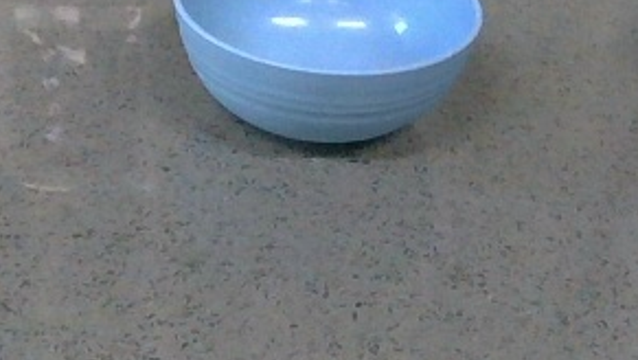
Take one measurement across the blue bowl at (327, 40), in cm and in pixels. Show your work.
True size ≈ 12.7 cm
Opposite edges: (183, 38), (474, 38)
Size in pixels = 474 − 183 = 291 px
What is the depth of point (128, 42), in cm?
45.6
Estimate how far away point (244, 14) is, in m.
0.435
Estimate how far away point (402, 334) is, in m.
0.293
